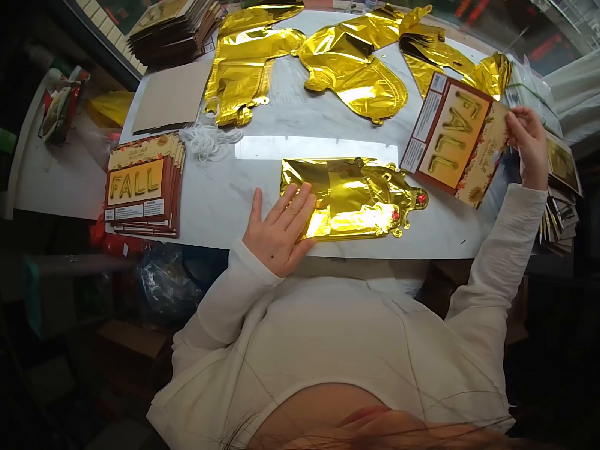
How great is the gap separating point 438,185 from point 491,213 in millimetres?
162

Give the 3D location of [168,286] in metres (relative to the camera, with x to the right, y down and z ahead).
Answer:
(-0.470, 0.219, 0.700)

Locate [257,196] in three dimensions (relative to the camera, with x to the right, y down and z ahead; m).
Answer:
(-0.071, -0.046, 0.375)

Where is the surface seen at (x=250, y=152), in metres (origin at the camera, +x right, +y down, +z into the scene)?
(-0.467, -0.665, 2.041)

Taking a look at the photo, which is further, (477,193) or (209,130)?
(209,130)

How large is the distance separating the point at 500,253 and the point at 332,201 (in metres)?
0.306

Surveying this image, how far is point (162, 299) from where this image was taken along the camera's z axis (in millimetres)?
714

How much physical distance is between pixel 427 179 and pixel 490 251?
0.174 m

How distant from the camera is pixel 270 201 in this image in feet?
1.247

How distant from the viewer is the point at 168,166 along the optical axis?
0.374 m

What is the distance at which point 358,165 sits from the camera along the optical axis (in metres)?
0.369

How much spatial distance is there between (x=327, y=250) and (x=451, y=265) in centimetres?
62.3

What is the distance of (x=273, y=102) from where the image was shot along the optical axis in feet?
1.282

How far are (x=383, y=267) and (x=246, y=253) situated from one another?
330 millimetres

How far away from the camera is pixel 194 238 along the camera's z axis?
38.3 centimetres

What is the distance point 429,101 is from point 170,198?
19.14 inches

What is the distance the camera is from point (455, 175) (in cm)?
31.9

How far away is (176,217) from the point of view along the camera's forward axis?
1.246ft

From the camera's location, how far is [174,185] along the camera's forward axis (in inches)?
14.89
